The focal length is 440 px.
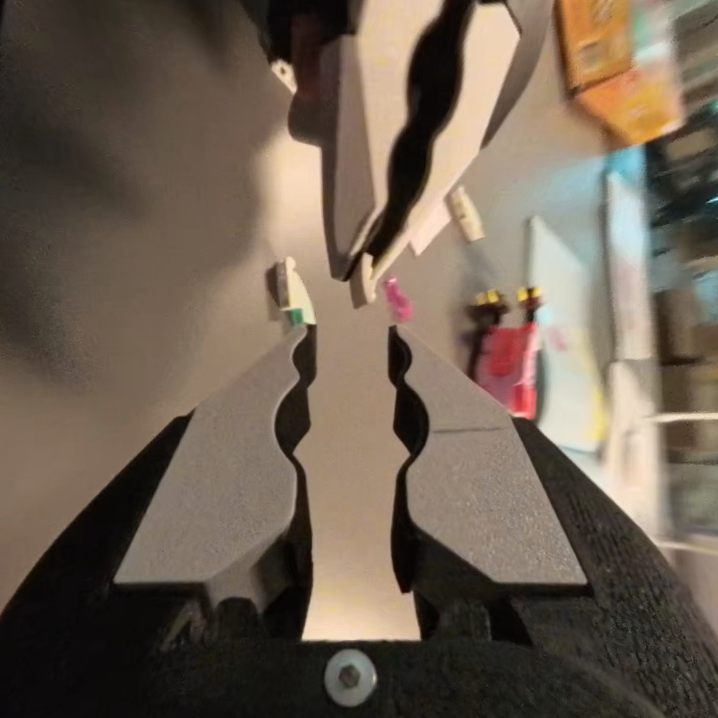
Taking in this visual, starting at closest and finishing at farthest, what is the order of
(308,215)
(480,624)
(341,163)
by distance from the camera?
1. (480,624)
2. (341,163)
3. (308,215)

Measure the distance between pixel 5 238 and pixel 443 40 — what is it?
14.7 cm

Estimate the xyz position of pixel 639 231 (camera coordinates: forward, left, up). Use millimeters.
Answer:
(649, -403, 182)

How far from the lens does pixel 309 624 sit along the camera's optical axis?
0.637 feet

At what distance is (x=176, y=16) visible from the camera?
0.179 m

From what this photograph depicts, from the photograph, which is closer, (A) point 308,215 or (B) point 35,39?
(B) point 35,39

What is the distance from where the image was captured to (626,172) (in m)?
0.646

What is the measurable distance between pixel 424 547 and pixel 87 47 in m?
0.192

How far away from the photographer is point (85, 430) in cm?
14.2

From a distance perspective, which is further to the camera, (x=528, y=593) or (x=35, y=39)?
(x=35, y=39)

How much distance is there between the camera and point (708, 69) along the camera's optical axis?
3.035 metres

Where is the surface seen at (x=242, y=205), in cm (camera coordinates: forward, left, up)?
(19.2, 5.1, 6.6)

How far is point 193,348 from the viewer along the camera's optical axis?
0.171 meters

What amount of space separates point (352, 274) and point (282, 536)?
9.4cm

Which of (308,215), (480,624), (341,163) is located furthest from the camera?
(308,215)

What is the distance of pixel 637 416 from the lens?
21.93 inches

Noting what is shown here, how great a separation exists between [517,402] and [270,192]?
19.3 cm

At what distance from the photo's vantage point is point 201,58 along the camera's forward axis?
7.31 inches

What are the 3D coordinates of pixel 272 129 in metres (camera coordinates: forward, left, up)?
(0.208, 0.041, 0.106)

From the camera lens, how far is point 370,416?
9.22 inches

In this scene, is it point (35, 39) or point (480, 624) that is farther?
point (35, 39)

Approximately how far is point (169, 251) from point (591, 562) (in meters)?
0.164

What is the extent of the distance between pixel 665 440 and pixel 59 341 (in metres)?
3.039
